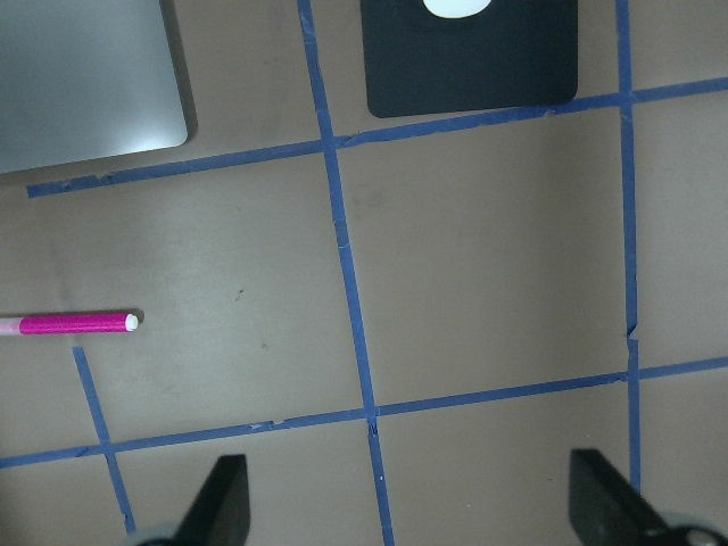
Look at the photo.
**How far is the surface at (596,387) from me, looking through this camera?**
47.9 centimetres

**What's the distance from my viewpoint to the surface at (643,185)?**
43.5 centimetres

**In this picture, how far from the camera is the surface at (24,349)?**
46.7 centimetres

